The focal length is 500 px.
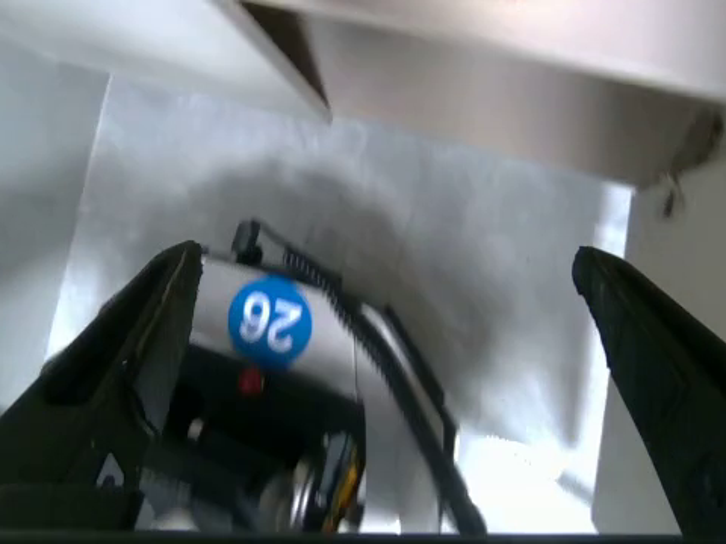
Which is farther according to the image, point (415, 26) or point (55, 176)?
point (55, 176)

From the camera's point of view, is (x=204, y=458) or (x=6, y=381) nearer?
(x=204, y=458)

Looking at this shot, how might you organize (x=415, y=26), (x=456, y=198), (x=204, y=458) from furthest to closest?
(x=456, y=198)
(x=204, y=458)
(x=415, y=26)

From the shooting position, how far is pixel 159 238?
2.738 feet

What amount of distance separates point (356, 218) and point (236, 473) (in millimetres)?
438

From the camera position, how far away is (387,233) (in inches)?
30.26

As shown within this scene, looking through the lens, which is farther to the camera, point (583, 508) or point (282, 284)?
point (583, 508)

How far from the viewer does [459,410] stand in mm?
778

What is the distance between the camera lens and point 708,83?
29.5cm

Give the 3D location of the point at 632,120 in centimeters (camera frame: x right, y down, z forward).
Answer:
(29.7, -16.8, 54.5)

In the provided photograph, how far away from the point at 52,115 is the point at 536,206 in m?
0.74

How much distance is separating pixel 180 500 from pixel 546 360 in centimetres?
54.5

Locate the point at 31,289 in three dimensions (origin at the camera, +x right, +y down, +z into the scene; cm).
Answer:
(-55.7, 2.9, 81.5)

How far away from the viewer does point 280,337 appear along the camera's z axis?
54.8 cm

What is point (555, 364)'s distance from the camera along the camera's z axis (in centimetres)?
74.5

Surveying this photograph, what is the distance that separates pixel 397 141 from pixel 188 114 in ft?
1.15

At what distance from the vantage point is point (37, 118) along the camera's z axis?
0.72 meters

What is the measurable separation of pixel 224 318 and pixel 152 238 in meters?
0.36

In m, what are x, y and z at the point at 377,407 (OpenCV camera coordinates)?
(0.015, 0.146, 0.533)

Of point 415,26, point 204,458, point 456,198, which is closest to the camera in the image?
point 415,26

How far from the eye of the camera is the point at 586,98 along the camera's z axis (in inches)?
21.79

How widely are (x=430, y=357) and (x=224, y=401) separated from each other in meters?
0.33

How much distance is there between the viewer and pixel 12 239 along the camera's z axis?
75.2 centimetres
